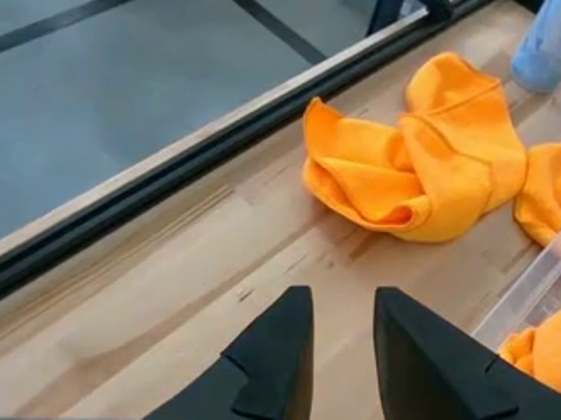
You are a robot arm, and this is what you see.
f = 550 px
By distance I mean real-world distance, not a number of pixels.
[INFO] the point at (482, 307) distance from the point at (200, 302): 22.0 centimetres.
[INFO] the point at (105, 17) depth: 192.2 centimetres.
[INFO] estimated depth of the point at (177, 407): 6.1 centimetres.
